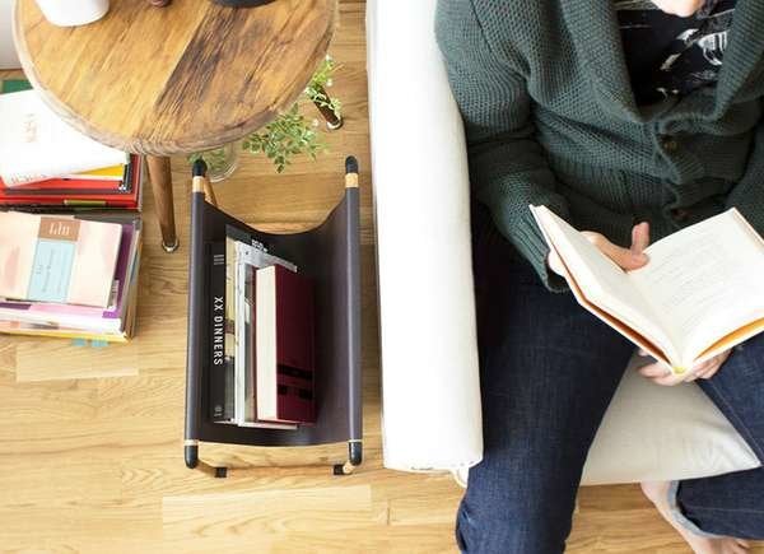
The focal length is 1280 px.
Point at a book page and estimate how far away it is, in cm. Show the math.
Position in the image: (602, 280)
Edge pixels: (531, 206), (676, 355)
Size in the image = √((676 - 531)² + (355 - 206)²) = 208 px
Physical size ≈ 20.0 cm
Depth = focal length × physical size / size in the image = 1280 × 20.0 / 208 = 123.1 cm
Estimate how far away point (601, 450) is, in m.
1.395
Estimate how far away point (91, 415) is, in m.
1.656
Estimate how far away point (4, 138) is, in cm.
159.2
